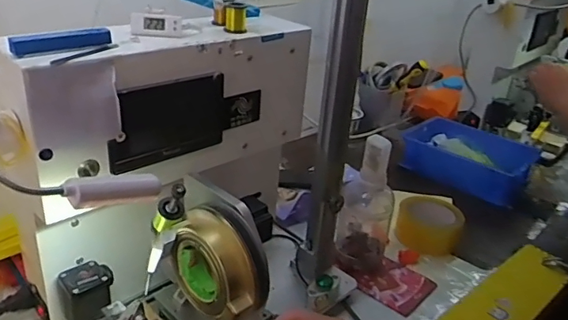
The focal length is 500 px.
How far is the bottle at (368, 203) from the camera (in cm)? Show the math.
Opposite edges: (377, 134), (357, 270)
Real span ≈ 19.7 cm
Apparent span = √((377 - 357)² + (270 - 134)²) = 137 px
Distance = focal length · real span / apparent span = 500 · 19.7 / 137 = 71.9 cm
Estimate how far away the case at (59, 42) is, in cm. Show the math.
Opposite edges: (9, 47), (110, 34)
Real span ≈ 9.2 cm
Apparent span = √((110 - 9)² + (47 - 34)²) = 102 px
Distance = focal length · real span / apparent span = 500 · 9.2 / 102 = 45.1 cm
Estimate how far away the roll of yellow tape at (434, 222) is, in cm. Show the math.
Opposite edges: (395, 224), (464, 224)
Real span ≈ 11.5 cm
Apparent span = 464 - 395 = 69 px
Distance = focal length · real span / apparent span = 500 · 11.5 / 69 = 83.3 cm
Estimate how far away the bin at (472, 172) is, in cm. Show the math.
Opposite edges: (403, 139), (527, 180)
Real span ≈ 26.7 cm
Apparent span = √((527 - 403)² + (180 - 139)²) = 131 px
Distance = focal length · real span / apparent span = 500 · 26.7 / 131 = 101.9 cm
